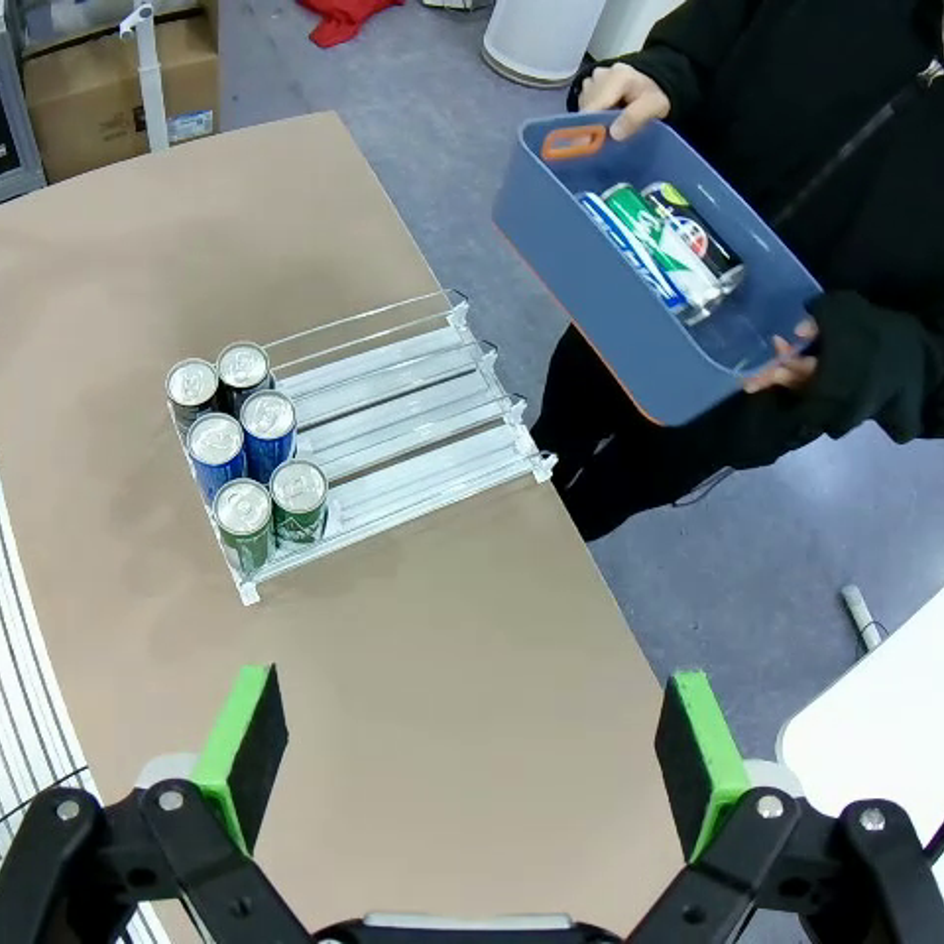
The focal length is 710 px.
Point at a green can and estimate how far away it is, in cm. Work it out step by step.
Pixel: (299, 486)
Edges: (274, 503), (327, 503)
Apparent size = 327 - 274 = 53 px
True size ~ 4.7 cm
Depth = focal length * true size / apparent size = 710 * 4.7 / 53 = 63.0 cm
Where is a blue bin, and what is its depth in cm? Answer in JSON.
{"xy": [677, 372], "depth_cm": 57.8}
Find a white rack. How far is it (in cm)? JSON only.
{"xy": [410, 421], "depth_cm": 81.5}
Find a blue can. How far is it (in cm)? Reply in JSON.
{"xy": [217, 441], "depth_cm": 61.4}
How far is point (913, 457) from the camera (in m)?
2.215
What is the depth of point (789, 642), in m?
1.844
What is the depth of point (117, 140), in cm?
180.5
